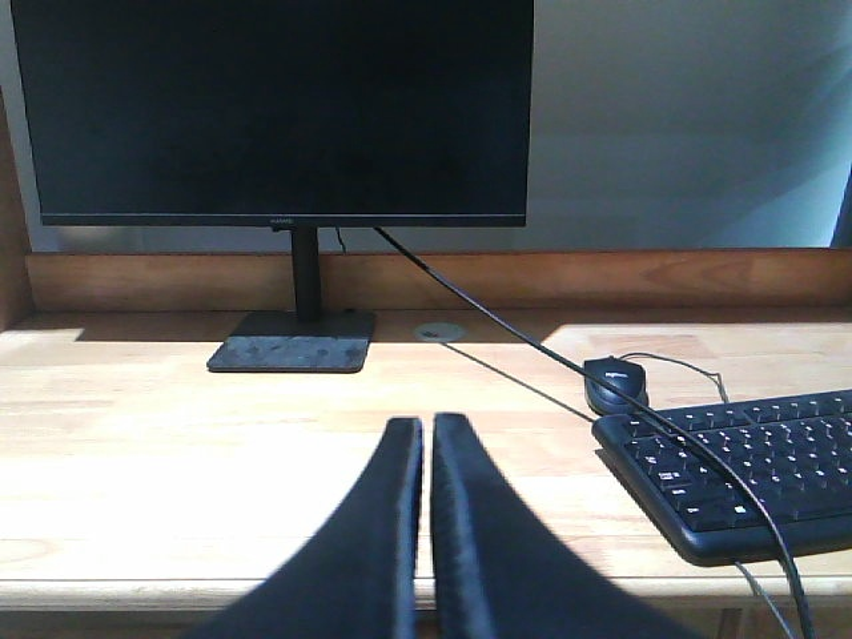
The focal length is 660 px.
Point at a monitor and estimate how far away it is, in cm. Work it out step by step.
Position in the image: (273, 108)
Opposite edges: (36, 186), (526, 186)
Apparent size = 526 - 36 = 490 px
True size ≈ 53.0 cm
Distance from the camera = focal length · true size / apparent size = 660 · 53.0 / 490 = 71.4 cm
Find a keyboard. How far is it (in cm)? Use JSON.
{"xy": [746, 466], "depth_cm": 50.6}
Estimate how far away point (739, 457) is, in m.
0.517
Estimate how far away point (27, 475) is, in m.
0.544
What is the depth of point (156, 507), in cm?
50.7
